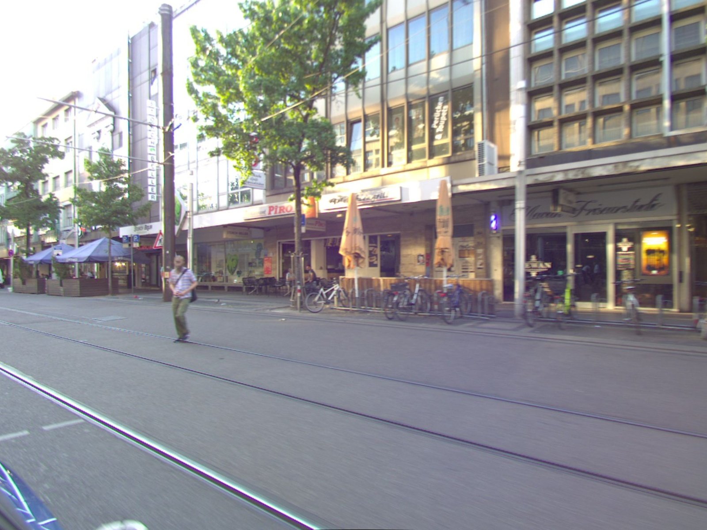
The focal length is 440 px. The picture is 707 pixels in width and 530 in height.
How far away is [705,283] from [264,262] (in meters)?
19.6

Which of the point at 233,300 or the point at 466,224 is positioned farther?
the point at 233,300

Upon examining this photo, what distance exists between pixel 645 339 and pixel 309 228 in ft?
41.9

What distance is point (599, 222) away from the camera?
1260 centimetres

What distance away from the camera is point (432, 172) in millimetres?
15945

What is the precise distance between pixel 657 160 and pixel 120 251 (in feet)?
89.5

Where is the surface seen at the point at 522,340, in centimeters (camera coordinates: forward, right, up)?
(825, 319, -138)

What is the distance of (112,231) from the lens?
25.3 m

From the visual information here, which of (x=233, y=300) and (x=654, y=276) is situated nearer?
(x=654, y=276)

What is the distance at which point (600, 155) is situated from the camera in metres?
12.3

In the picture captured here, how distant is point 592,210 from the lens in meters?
12.7

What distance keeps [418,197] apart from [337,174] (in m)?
7.51

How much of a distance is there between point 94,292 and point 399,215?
744 inches

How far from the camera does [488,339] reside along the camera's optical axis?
8.51 metres

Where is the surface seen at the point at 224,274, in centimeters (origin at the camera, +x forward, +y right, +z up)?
(2663, -774, -54)

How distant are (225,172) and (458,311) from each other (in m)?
18.3

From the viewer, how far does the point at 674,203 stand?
11487 mm

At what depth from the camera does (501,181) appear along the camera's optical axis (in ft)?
38.4

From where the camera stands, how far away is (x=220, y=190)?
82.6 feet

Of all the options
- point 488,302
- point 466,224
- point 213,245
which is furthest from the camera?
point 213,245

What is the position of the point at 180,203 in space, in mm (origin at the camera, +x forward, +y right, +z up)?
(22311, -8697, 2991)

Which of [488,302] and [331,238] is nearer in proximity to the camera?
[488,302]

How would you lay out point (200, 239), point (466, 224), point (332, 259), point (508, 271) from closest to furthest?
point (508, 271) → point (466, 224) → point (332, 259) → point (200, 239)
